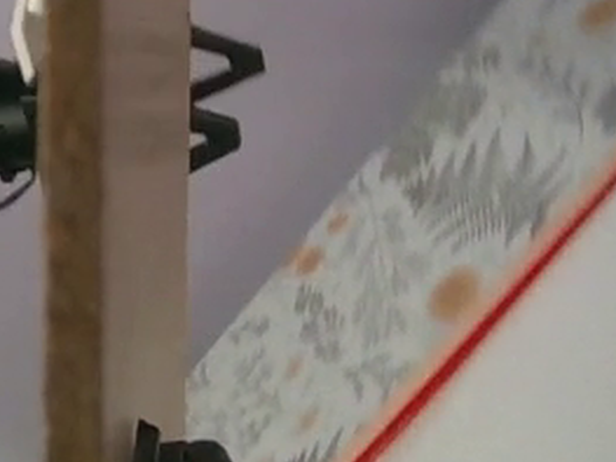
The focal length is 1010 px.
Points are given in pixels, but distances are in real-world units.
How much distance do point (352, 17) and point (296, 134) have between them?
0.112 metres

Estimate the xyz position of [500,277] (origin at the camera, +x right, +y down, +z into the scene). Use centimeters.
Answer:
(11.4, 2.8, 66.9)

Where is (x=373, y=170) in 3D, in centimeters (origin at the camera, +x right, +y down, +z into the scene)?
(4.9, -5.1, 85.4)

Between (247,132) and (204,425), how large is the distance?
253mm

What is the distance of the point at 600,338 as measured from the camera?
0.587 m

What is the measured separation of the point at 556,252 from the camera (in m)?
0.647

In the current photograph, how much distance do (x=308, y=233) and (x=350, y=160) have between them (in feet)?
0.247

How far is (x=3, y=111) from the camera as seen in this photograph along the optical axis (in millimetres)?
497

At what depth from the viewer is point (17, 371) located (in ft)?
2.892

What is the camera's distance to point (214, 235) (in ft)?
2.969

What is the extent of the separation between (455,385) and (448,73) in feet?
1.026

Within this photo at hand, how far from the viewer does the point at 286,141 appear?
902 mm

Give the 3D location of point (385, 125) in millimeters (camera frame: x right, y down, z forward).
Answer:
(64, -95, 930)

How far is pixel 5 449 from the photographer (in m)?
0.902

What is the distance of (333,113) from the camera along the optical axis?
35.78 inches

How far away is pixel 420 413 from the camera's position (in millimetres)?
648
